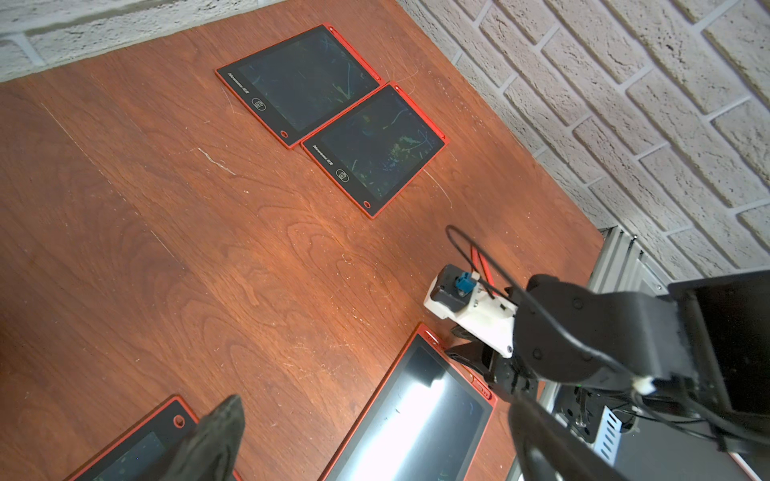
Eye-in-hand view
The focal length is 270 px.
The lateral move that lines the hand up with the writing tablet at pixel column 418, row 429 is 1.8 inches right.
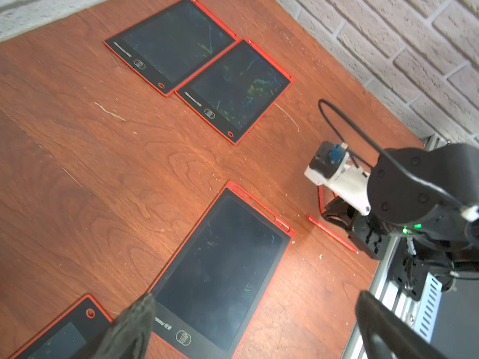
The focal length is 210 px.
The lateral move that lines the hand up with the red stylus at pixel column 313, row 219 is 4.0 inches right.
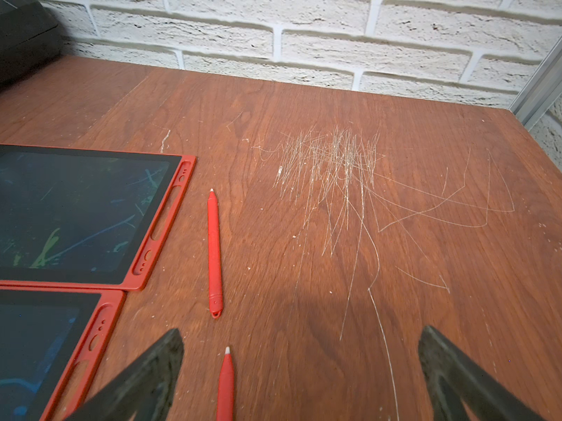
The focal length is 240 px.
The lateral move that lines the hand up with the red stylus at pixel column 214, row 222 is 3.2 inches left.
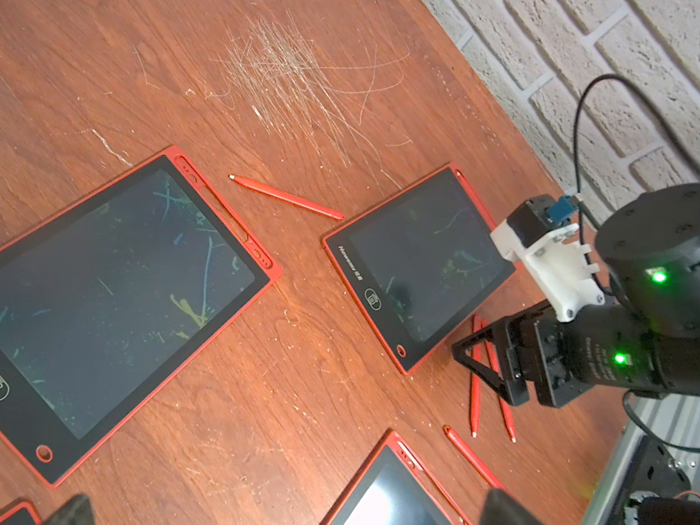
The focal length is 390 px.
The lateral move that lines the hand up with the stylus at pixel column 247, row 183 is 1.6 inches left.
